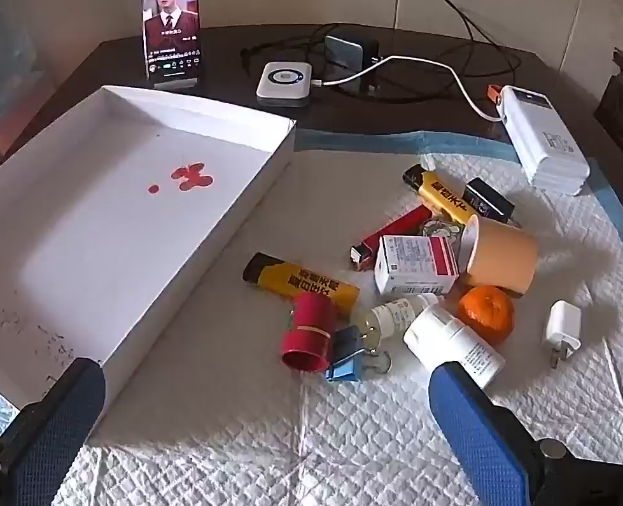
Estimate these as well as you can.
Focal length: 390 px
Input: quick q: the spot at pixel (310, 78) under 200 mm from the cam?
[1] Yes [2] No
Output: 2
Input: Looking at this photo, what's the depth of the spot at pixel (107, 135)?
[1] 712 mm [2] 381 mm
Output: 2
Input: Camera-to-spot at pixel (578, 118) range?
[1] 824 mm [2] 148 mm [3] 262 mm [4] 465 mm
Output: 4
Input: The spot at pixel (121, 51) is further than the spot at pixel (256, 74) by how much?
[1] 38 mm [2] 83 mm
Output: 2
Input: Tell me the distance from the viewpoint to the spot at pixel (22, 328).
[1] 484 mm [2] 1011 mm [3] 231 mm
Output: 3
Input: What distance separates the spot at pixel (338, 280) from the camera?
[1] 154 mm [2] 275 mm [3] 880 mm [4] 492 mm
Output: 2
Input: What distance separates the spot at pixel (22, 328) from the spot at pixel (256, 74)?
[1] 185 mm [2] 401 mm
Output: 2
